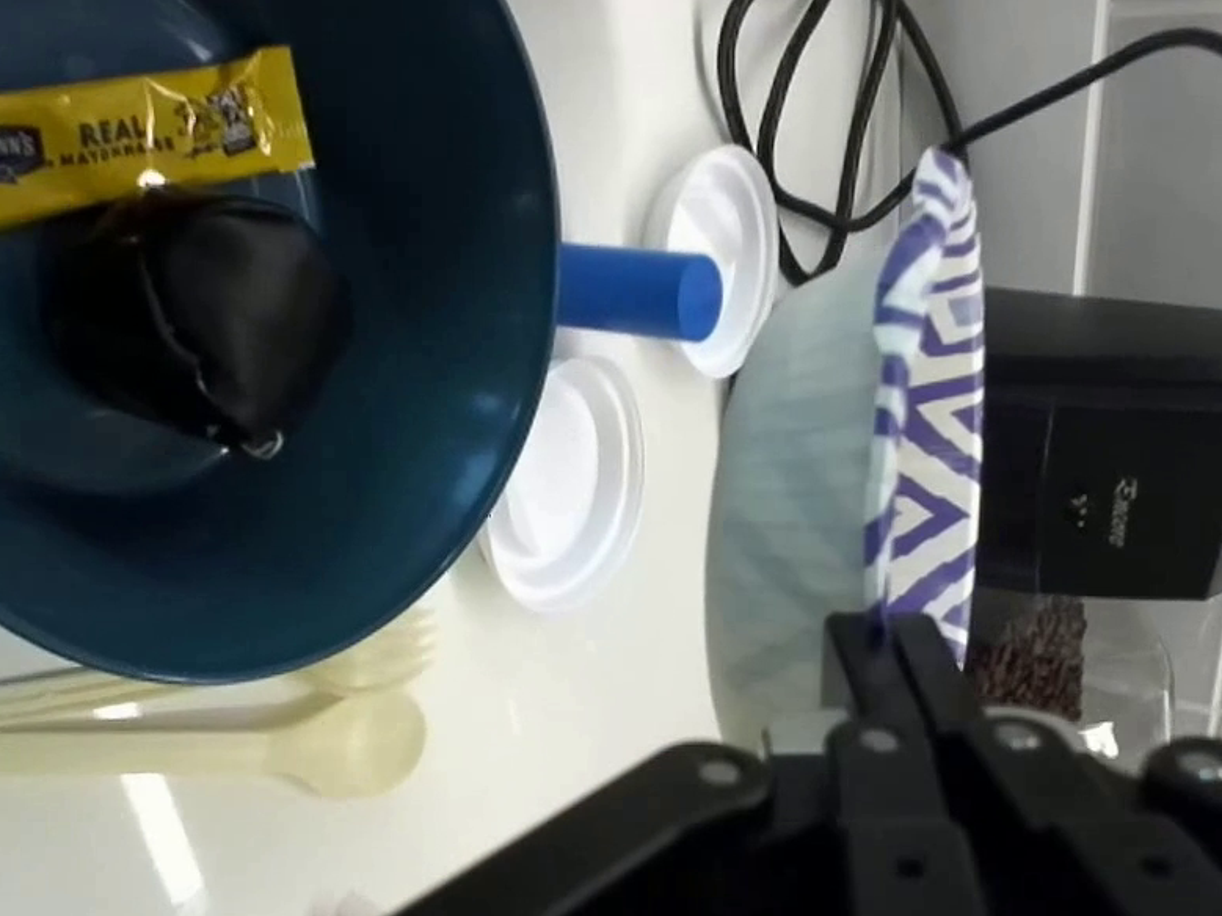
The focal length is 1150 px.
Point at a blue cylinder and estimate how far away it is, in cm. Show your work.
Position in the image: (628, 292)
Endpoints: (634, 335), (643, 250)
Size in pixels = sqrt((643 - 634)^2 + (335 - 250)^2) = 85 px
True size: about 2.7 cm
Depth = focal length * true size / size in pixels = 1150 * 2.7 / 85 = 36.5 cm
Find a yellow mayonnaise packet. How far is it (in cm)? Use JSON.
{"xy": [63, 149], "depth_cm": 24.1}
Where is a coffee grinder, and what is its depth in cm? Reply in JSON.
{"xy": [1130, 455], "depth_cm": 45.5}
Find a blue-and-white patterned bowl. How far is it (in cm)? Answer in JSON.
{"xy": [797, 518], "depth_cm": 17.3}
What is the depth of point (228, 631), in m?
0.25
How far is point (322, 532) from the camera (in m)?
0.29
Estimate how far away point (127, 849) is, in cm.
30.0
